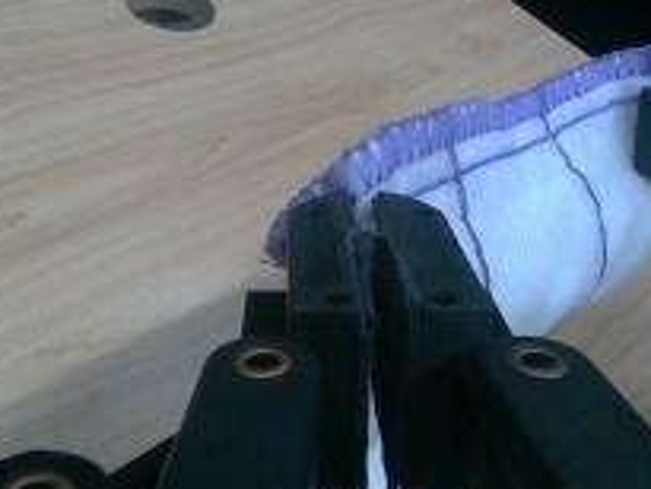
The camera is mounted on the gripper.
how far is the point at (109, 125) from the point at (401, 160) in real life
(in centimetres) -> Roughly 20.7 cm.
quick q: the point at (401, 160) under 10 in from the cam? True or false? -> True.
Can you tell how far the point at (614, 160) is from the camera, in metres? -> 0.167 m.
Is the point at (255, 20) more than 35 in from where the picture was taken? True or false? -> False.
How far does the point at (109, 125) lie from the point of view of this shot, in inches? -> Somewhere near 11.9 in.
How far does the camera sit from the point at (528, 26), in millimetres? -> Estimated at 484 mm.
